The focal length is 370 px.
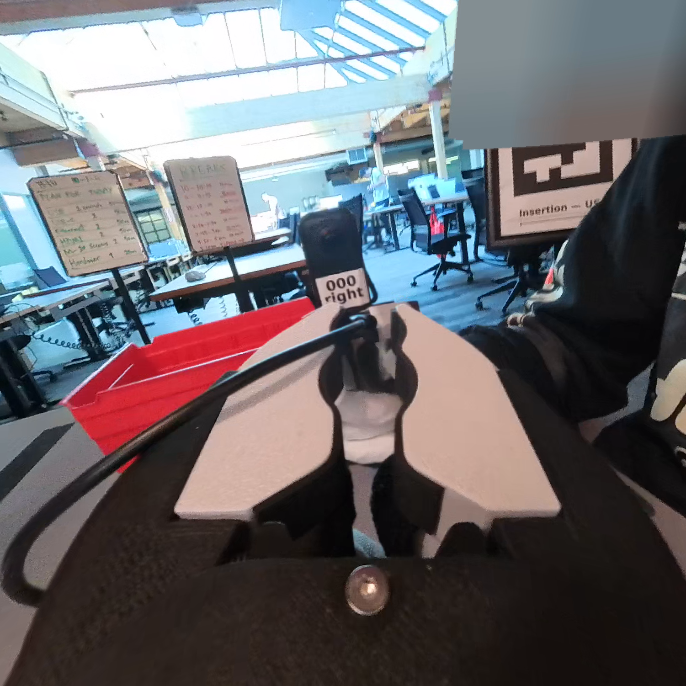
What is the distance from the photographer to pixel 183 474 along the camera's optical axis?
0.237 feet

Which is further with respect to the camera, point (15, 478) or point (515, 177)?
point (515, 177)

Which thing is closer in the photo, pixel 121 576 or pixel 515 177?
pixel 121 576

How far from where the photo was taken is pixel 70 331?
442.2 cm

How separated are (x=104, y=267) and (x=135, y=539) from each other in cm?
154.9

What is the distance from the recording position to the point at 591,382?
0.349 meters

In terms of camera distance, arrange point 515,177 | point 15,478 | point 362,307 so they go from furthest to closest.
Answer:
1. point 515,177
2. point 15,478
3. point 362,307

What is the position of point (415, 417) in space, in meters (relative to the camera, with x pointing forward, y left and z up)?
(0.080, -0.016, -0.016)

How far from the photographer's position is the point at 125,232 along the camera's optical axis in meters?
1.373

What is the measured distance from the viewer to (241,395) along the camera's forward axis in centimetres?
9.1

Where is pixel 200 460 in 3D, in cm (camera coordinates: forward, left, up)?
(7.4, 2.7, -2.3)

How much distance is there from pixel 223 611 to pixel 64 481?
521 mm

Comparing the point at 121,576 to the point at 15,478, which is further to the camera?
the point at 15,478

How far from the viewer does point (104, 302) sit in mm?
4383

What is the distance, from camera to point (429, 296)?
11.162ft

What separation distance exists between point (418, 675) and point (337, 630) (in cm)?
1.0

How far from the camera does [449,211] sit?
366.7 centimetres

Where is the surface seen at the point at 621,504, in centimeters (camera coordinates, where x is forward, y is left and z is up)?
(6.0, -4.8, -2.8)

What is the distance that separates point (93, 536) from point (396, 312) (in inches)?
3.51

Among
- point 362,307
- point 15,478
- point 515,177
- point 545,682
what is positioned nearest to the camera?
point 545,682

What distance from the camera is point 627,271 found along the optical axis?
311 mm

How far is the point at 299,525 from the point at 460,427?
1.49 inches
